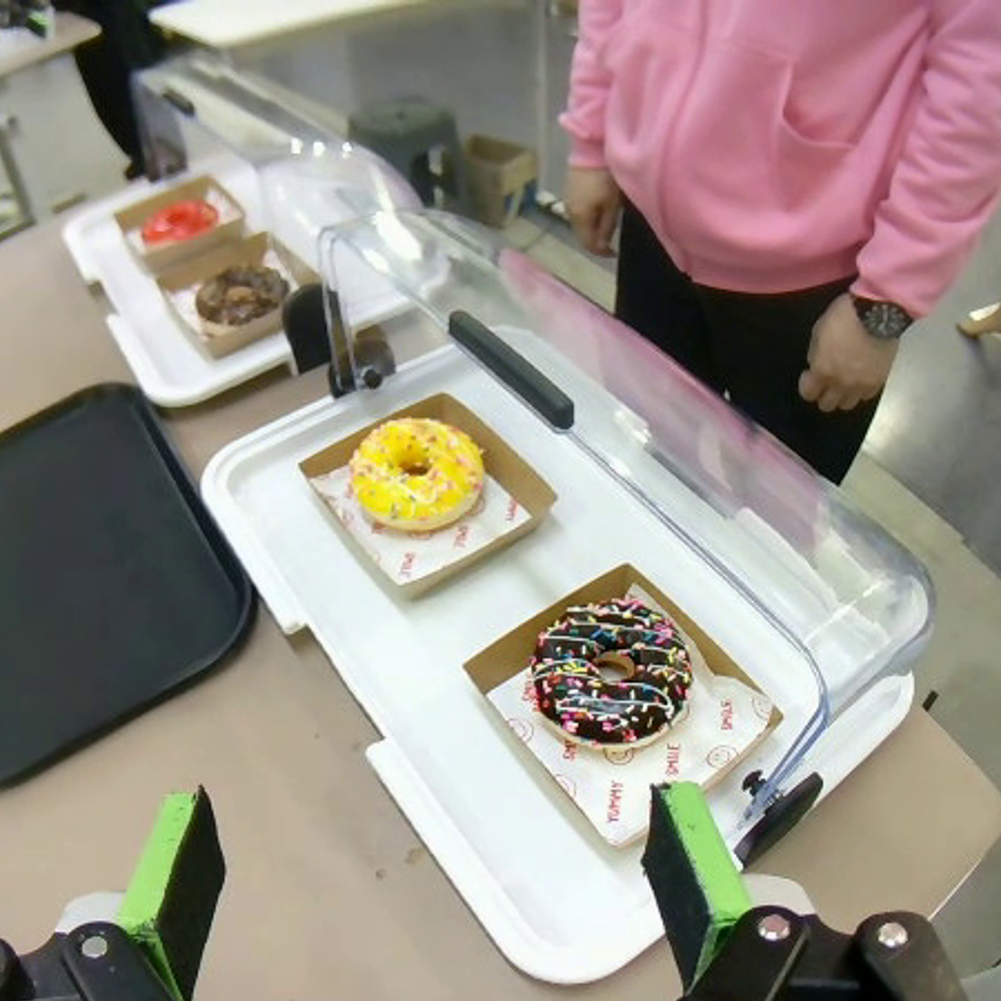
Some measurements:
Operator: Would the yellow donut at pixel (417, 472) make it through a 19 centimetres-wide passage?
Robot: yes
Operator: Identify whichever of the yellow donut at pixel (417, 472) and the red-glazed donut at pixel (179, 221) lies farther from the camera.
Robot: red-glazed donut
